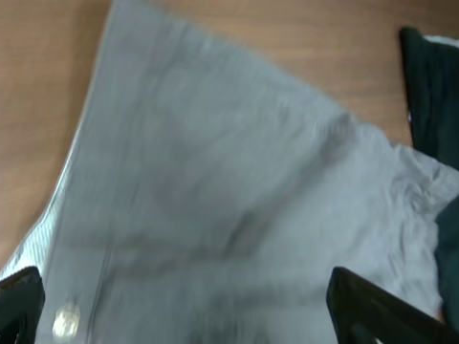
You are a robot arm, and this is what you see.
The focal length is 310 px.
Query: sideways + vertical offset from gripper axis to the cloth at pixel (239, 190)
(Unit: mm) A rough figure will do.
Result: Right: 48 mm, down: 70 mm.
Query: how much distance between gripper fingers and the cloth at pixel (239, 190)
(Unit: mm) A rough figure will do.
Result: About 200 mm.
